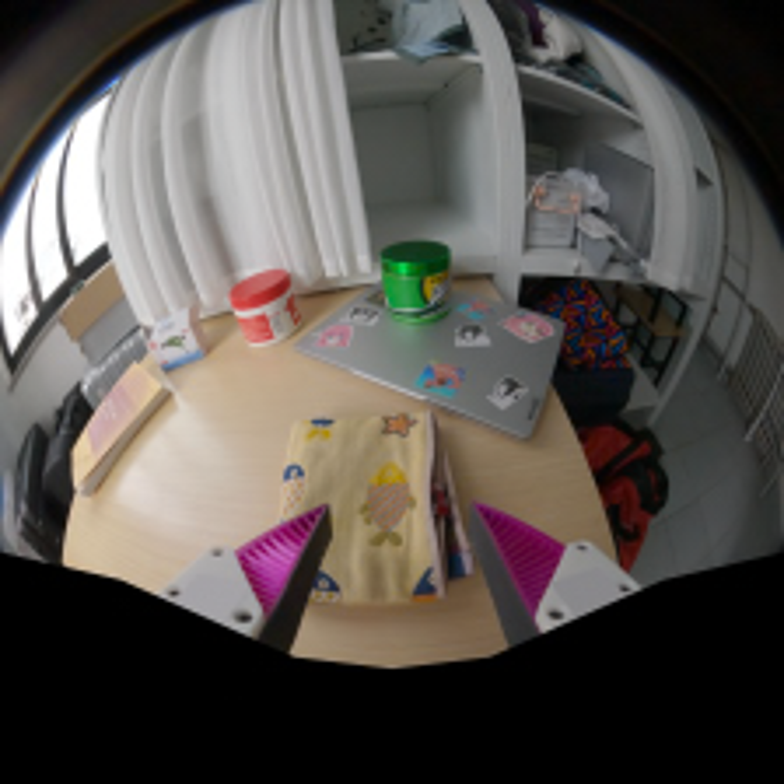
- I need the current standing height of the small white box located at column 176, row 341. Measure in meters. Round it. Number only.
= 0.08
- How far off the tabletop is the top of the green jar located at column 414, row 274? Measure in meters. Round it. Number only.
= 0.10
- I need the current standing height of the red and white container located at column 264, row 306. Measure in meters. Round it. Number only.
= 0.09
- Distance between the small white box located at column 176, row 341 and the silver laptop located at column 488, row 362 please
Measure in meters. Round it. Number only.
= 0.47
